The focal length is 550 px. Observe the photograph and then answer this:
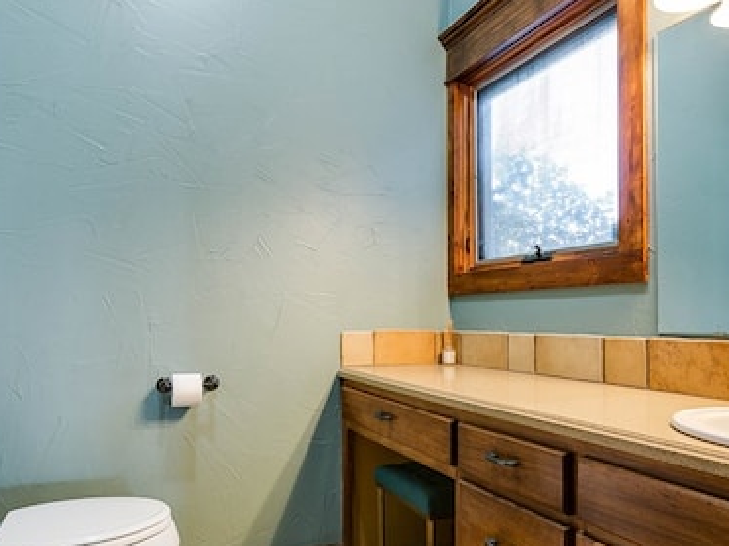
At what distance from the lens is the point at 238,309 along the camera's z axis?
2.00m

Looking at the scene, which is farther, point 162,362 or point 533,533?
point 162,362

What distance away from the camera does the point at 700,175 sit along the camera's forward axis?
1493 millimetres

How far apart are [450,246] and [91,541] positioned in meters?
1.70

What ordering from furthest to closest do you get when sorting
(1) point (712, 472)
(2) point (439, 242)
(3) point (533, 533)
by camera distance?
(2) point (439, 242) → (3) point (533, 533) → (1) point (712, 472)

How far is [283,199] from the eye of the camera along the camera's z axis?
2.10m

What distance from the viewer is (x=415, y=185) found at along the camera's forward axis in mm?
2355

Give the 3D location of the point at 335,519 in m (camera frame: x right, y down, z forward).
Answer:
(-0.12, 0.97, 2.10)

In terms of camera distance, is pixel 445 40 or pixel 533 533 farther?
pixel 445 40

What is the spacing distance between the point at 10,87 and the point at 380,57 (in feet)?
4.42

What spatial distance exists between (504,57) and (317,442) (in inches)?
64.4

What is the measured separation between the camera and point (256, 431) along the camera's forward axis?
78.7 inches

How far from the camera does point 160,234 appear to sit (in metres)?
1.90

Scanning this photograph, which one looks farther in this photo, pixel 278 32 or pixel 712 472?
pixel 278 32

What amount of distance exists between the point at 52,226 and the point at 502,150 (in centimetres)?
168

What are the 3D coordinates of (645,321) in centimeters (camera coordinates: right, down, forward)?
(79, 14, 159)

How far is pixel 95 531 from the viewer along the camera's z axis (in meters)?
1.31

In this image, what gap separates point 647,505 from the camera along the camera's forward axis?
3.04 ft

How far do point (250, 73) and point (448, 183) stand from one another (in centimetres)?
92

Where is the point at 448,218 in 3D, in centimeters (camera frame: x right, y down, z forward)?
(35, -22, 239)

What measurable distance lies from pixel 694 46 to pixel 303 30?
51.9 inches

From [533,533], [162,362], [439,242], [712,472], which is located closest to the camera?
[712,472]

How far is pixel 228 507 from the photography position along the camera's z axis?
76.0 inches
